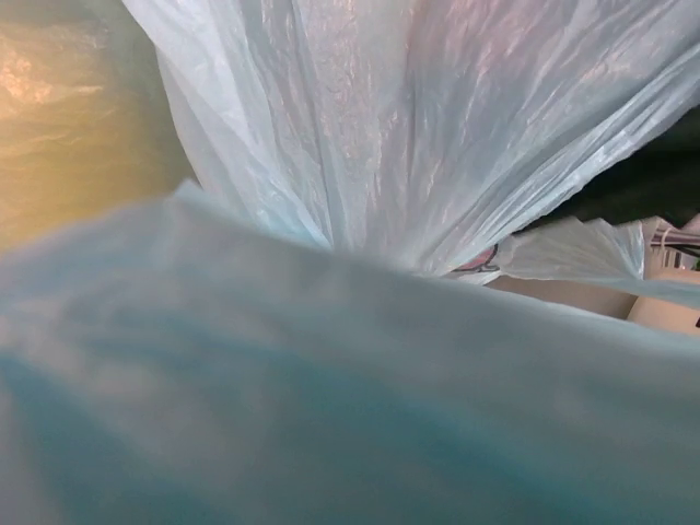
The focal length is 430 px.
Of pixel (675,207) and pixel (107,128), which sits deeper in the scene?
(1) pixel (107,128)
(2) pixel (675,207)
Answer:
(1)
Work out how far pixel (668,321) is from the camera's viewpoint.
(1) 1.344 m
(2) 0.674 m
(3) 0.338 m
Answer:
(2)
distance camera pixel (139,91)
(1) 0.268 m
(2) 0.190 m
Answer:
(2)
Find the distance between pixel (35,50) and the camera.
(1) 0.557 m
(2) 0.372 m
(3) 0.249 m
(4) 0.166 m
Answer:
(4)
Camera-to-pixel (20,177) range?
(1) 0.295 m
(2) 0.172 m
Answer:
(2)
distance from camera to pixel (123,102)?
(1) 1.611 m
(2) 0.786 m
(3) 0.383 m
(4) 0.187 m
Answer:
(4)
